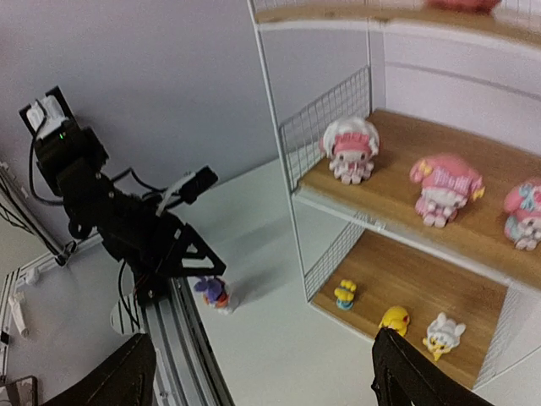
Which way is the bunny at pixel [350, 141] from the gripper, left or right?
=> Right.
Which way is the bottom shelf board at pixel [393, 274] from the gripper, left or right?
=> Right.
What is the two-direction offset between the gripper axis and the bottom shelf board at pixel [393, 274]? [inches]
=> Right: 8.5 in, down: 8.3 in.
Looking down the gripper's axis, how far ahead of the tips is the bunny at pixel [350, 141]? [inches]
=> Roughly 6.9 in.
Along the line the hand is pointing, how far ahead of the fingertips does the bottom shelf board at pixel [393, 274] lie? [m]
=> Roughly 0.279 m.
